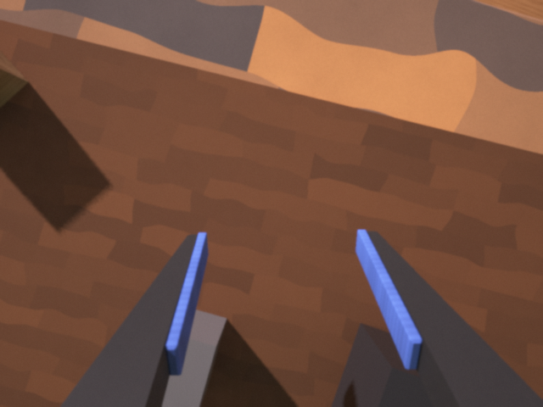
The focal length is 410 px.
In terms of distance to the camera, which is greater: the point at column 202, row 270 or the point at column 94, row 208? point at column 94, row 208
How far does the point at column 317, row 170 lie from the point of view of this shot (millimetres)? 160
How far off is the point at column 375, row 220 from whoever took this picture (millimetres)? 160
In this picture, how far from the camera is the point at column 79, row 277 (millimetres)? 161
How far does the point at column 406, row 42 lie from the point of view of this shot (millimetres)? 160
